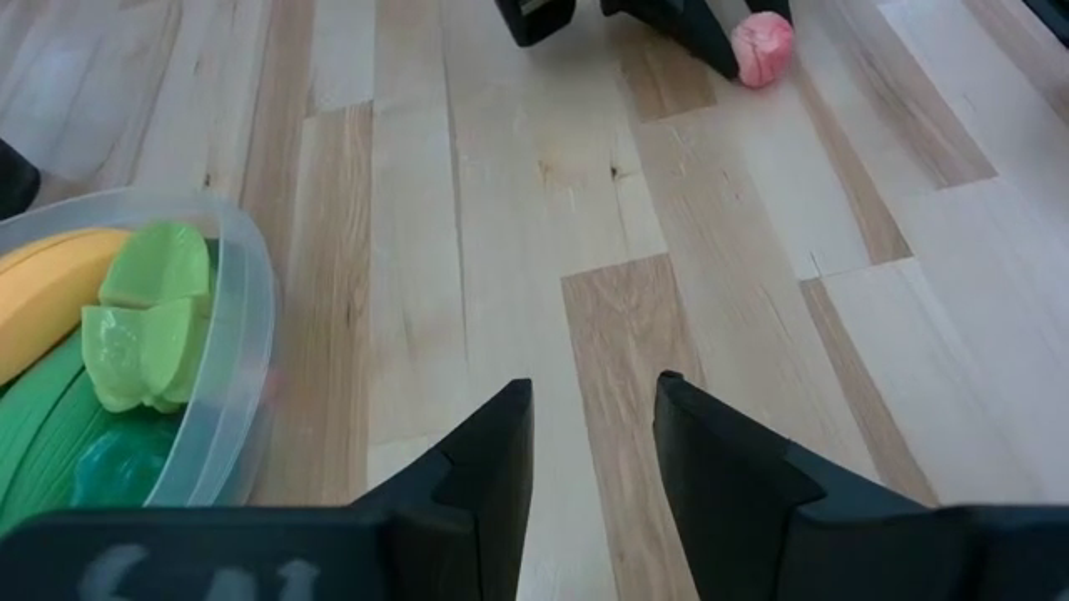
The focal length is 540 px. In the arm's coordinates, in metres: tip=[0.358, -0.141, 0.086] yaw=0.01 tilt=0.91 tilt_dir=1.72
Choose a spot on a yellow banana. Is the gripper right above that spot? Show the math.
Yellow banana: at (54, 274)
Where the gripper would land: (617, 496)
Offset right in the picture ≈ -0.201 m
Offset up in the picture ≈ 0.074 m
Picture right, in the arm's axes = (cos(yaw), sin(yaw)) = (cos(0.01), sin(0.01)) = (1.000, 0.010)
Picture up, in the arm's axes = (-sin(yaw), cos(yaw)) = (-0.010, 1.000)
Move = offset right * picture right + offset up * picture up = -0.201 * (1.000, 0.010) + 0.074 * (-0.010, 1.000) = (-0.202, 0.072) m
Goal = tip + move = (0.358, -0.141) + (-0.202, 0.072) = (0.156, -0.069) m
Length of the move = sqrt((-0.202)^2 + 0.072^2) = 0.214 m
Lined up (within 0.02 m)? 0.214 >= 0.02, so no
